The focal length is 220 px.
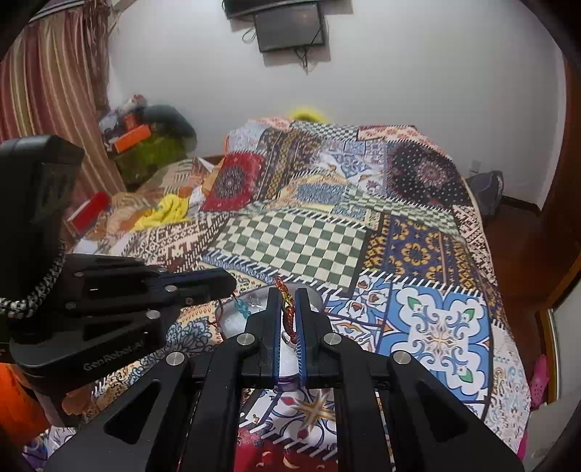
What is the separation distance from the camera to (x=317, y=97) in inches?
46.24

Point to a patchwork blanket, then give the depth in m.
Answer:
(418, 254), 0.262 m

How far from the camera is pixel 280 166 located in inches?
23.86

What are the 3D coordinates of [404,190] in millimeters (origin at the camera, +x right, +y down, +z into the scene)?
(308, -126, 502)

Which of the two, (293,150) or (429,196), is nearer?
(429,196)

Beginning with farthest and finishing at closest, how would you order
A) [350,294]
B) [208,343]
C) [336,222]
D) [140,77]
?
[140,77] → [336,222] → [350,294] → [208,343]

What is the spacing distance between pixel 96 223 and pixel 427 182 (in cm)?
130.2

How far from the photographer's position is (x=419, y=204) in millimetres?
464

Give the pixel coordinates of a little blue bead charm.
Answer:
(242,309)

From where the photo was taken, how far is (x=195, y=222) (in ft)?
1.197

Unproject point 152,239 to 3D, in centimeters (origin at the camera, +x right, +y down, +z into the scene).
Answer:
(-23.3, -0.1, 35.4)

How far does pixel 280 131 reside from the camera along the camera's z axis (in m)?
0.660

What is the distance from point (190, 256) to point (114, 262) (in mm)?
181

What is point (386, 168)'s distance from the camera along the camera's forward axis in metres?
0.566

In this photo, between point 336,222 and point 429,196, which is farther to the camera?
point 429,196

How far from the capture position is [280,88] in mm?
1188

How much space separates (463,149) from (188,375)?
170.6 centimetres

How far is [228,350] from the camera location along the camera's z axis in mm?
74

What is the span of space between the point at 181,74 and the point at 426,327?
1.909m
